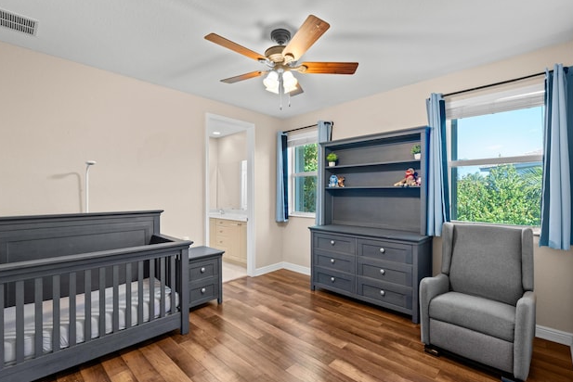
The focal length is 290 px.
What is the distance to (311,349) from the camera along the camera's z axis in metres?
2.34

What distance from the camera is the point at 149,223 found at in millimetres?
3115

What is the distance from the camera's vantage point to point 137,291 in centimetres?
242

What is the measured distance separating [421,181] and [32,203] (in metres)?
3.76

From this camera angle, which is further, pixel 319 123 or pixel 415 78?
pixel 319 123

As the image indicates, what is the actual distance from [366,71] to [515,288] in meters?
2.35

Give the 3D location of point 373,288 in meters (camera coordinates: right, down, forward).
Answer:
(0.96, 1.08, 3.15)

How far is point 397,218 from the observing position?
3.47m

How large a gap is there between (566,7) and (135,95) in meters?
3.79

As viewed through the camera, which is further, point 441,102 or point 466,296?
point 441,102

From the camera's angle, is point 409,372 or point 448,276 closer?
point 409,372

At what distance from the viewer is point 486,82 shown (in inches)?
112

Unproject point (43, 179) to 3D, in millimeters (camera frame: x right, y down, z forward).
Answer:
(-2222, -106, 2593)

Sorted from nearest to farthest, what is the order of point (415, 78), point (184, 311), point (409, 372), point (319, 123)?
point (409, 372) < point (184, 311) < point (415, 78) < point (319, 123)

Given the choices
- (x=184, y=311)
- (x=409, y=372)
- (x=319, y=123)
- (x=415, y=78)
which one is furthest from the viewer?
(x=319, y=123)

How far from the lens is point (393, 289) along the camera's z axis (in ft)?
9.82

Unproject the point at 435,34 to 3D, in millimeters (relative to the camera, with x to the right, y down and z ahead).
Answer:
(1181, -1245, 2298)

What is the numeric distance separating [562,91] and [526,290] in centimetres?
161

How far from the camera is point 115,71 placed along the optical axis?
2985 millimetres

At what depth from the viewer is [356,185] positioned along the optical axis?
12.7 feet

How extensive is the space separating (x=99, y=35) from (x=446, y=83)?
10.9 ft

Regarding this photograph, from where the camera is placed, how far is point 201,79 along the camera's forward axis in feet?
10.4

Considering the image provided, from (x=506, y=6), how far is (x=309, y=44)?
1.36m
